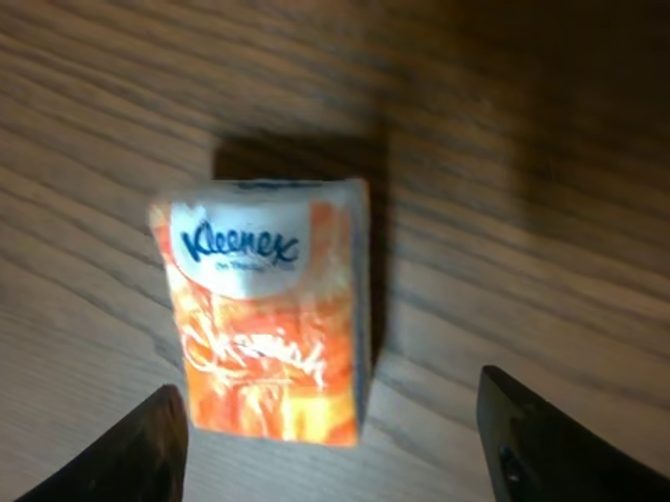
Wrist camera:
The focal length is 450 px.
The fingertips would draw even with the orange Kleenex tissue pack near <267, 314> after a forward move of 2.1 cm.
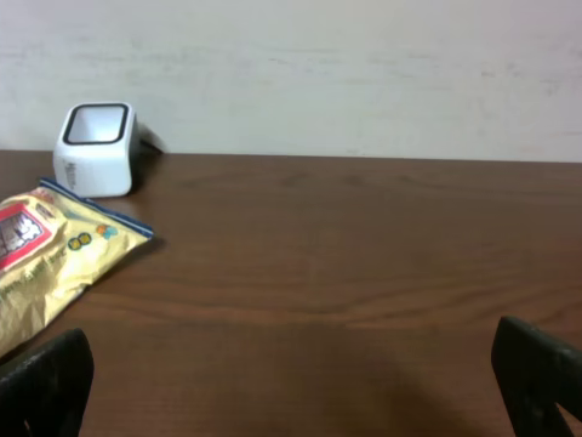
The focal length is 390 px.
The fingertips would draw even with the bag near <18, 282> after a forward move of 17.6 cm.
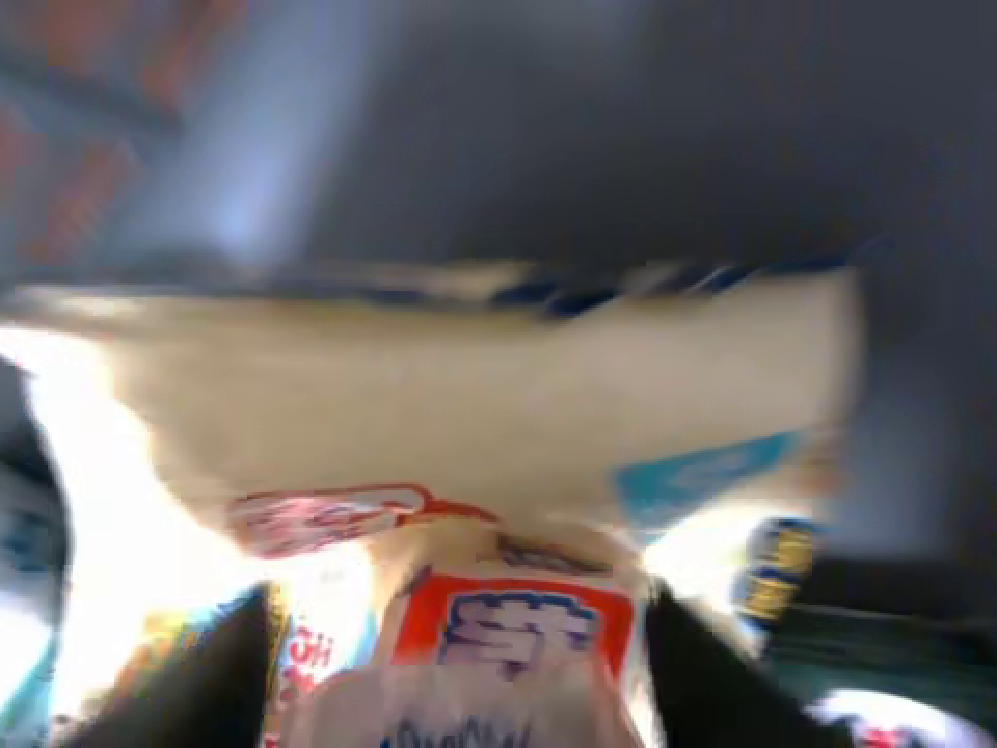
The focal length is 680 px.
The fingertips would draw even with the white-and-red packet near <447, 416> after a forward move of 2.2 cm.
